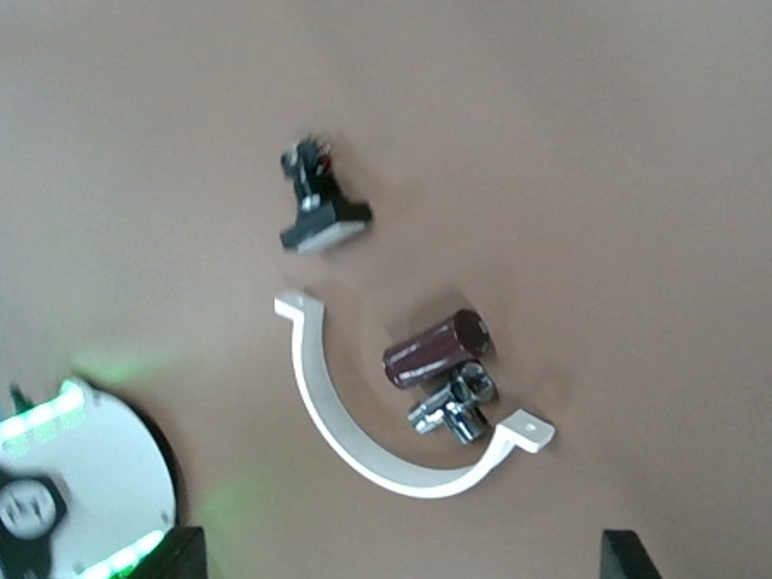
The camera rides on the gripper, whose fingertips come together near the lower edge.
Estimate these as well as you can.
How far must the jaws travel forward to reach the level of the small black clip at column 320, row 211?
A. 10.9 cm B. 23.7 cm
B
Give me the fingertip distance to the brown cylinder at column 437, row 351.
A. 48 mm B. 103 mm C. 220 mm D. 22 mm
C
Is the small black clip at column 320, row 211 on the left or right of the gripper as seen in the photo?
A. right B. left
B
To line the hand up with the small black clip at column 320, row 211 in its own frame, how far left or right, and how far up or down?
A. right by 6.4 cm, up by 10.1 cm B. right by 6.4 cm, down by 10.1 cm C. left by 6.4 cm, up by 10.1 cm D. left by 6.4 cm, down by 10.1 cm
C
